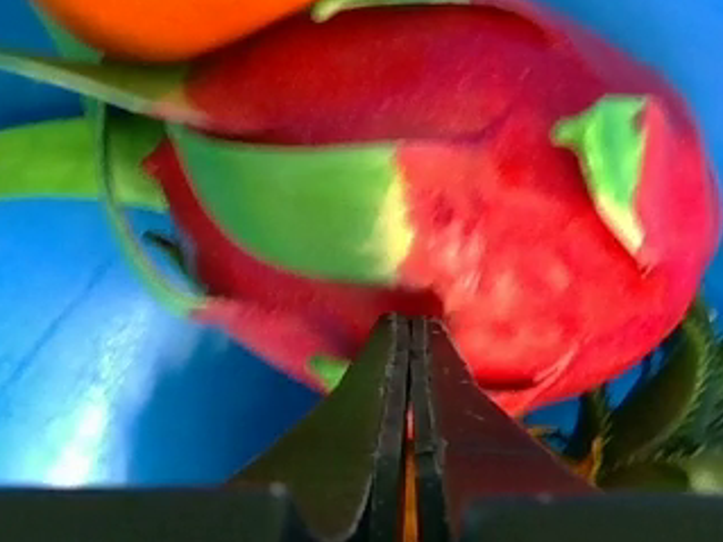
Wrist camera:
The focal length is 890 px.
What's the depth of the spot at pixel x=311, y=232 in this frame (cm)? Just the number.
14.6
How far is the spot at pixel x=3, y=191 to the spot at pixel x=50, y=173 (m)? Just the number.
0.010
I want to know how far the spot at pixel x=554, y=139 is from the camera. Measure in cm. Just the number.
14.5
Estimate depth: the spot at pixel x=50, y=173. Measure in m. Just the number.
0.194
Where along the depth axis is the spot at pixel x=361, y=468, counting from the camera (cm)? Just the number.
8.6
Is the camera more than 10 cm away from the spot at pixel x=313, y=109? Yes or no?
Yes
